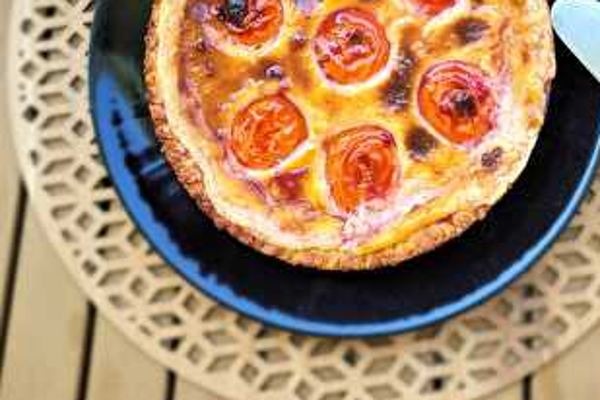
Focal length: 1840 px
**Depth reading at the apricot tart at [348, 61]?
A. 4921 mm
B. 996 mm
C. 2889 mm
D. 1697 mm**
B

